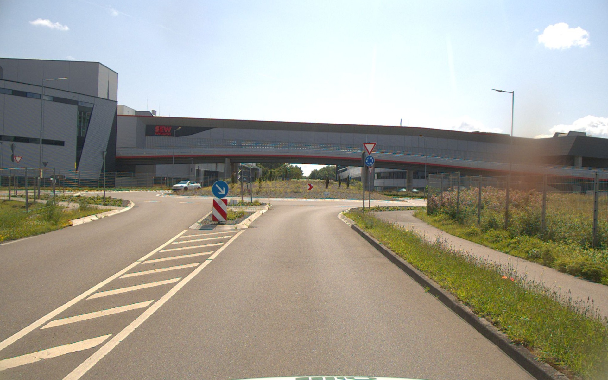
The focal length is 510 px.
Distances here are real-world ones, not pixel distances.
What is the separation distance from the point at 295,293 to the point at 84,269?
4.26 metres

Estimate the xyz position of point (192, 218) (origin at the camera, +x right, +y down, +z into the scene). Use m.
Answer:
(-4.95, 1.29, 21.62)

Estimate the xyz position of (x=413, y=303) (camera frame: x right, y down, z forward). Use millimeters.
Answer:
(1371, 1463, 6731)

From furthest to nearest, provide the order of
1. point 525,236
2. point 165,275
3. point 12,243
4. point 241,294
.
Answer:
point 525,236, point 12,243, point 165,275, point 241,294

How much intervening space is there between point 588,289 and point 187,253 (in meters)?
7.73

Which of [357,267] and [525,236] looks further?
[525,236]

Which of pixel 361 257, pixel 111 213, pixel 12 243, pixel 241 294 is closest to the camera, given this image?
pixel 241 294

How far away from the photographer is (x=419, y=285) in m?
7.94

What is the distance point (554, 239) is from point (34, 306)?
40.8 feet

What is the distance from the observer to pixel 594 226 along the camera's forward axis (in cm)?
1202

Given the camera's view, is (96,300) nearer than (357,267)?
Yes

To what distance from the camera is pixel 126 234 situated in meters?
15.2

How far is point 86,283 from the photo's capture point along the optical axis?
779cm

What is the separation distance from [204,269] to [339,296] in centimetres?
310

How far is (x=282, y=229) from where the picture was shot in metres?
17.0

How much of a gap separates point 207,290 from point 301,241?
22.5 feet

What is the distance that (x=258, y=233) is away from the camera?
1571 centimetres

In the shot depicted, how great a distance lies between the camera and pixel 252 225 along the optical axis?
60.9ft

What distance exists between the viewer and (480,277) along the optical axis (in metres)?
7.37

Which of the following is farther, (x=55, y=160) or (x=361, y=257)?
(x=55, y=160)

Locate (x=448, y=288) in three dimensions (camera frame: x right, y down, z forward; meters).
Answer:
(1.95, 1.35, 7.14)

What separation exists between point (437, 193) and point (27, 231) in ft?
59.0

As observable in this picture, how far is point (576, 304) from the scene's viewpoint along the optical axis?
6.10m
